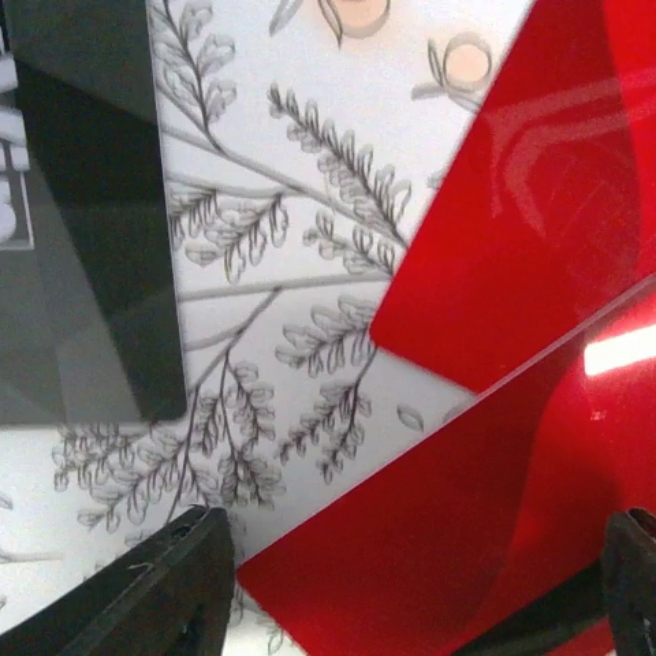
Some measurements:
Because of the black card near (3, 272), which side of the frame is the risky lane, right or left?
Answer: Left.
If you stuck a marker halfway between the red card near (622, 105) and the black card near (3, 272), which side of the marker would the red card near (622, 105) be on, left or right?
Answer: Right.
